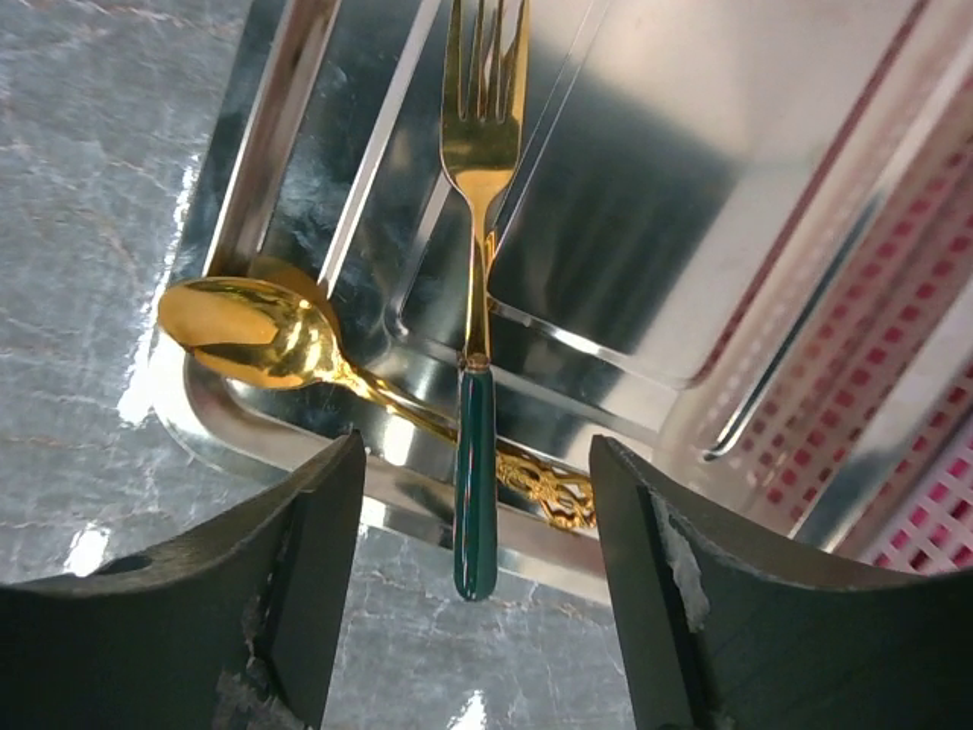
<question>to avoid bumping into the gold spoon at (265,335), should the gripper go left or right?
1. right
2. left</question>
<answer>1. right</answer>
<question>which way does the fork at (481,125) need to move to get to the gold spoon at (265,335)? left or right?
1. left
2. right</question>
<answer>1. left</answer>
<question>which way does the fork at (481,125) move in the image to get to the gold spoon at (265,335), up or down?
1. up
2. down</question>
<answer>2. down</answer>
